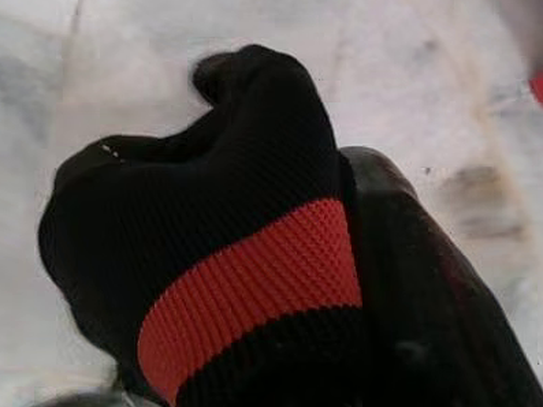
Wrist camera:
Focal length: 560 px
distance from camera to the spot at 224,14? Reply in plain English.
Maybe 64.2 centimeters.
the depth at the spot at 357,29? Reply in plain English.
It's roughly 68.5 centimeters from the lens.
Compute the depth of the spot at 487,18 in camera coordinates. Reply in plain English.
The camera is 73.2 centimeters from the spot at 487,18.
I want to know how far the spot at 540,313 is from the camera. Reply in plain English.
74.0 centimeters, roughly.
